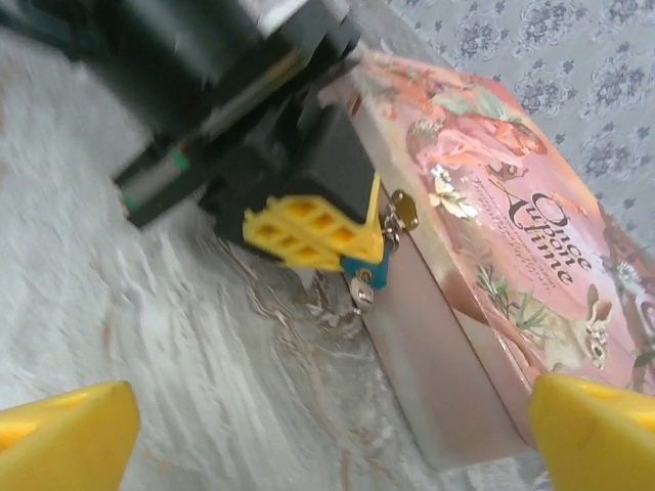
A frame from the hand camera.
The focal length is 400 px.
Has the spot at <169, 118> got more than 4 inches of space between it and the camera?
yes
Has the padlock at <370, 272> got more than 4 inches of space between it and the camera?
yes
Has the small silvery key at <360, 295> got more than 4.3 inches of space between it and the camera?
yes
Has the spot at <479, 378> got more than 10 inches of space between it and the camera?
no
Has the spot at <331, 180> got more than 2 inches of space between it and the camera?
yes
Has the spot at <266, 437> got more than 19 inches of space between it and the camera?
no
